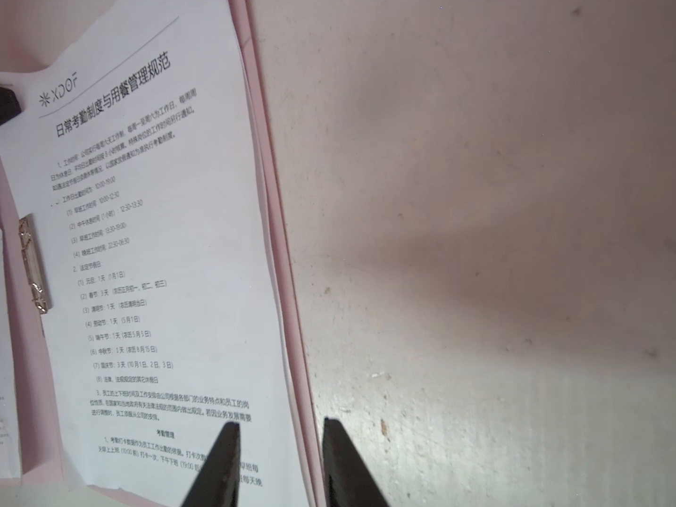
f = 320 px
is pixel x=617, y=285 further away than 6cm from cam Yes
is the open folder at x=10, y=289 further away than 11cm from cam Yes
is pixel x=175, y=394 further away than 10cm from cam Yes
